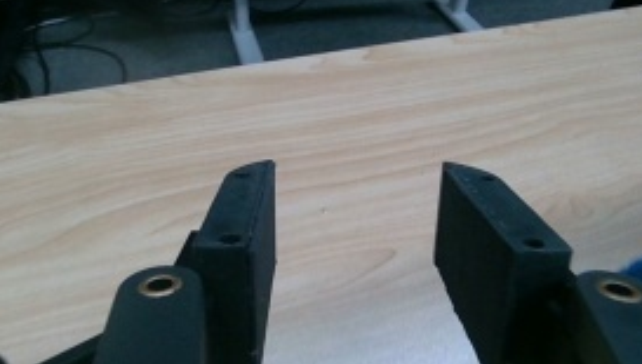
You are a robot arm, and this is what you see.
Of the point at x=210, y=15 and the point at x=1, y=24, the camera is farther from the point at x=210, y=15.
Of the point at x=219, y=146 and the point at x=90, y=315, the camera is farther from the point at x=219, y=146.
Of the point at x=617, y=19 and the point at x=530, y=177, the camera is farther from the point at x=617, y=19.
Measured point to point, the point at x=210, y=15 and the point at x=530, y=177 are 159.2 cm apart.
